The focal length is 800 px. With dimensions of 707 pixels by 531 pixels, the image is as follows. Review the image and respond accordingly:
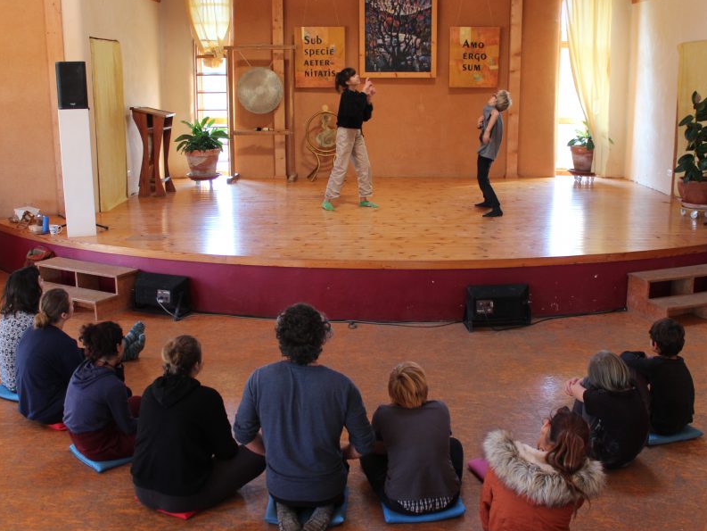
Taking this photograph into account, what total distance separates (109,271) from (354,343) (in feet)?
7.31

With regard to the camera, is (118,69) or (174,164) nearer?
(118,69)

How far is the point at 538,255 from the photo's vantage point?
6364mm

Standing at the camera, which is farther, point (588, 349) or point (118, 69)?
point (118, 69)

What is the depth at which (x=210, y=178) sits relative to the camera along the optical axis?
10270mm

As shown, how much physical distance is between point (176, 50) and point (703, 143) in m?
7.03

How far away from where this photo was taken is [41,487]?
3810mm

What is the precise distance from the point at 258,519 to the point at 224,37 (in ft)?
28.5

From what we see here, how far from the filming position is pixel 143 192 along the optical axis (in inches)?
384

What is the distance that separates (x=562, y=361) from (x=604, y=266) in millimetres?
1400

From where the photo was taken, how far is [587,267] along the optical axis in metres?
6.45

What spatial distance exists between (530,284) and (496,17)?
5.73 meters

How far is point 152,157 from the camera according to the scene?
31.9 feet

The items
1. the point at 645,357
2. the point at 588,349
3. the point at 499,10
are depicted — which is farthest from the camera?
the point at 499,10

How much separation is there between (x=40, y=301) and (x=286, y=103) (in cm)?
720

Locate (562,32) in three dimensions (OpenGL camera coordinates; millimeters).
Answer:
(2963, 3305, -11197)

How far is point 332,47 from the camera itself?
10887mm

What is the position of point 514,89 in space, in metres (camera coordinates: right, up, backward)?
(2.23, 2.43, -10.93)

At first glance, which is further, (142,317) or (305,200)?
(305,200)

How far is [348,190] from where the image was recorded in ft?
33.5

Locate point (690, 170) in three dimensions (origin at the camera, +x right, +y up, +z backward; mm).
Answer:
(3351, 940, -7818)

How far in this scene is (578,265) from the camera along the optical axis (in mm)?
6413

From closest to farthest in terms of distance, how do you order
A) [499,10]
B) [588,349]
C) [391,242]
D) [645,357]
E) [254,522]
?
[254,522] < [645,357] < [588,349] < [391,242] < [499,10]
